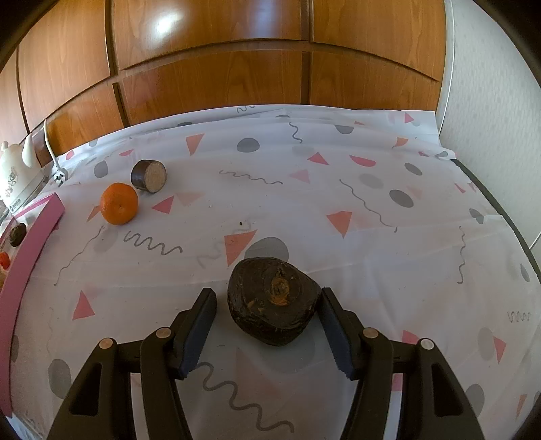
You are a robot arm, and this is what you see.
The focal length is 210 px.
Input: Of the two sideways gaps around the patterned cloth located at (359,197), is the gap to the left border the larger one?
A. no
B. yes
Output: B
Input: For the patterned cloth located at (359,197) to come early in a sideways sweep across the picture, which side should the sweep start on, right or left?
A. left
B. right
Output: B
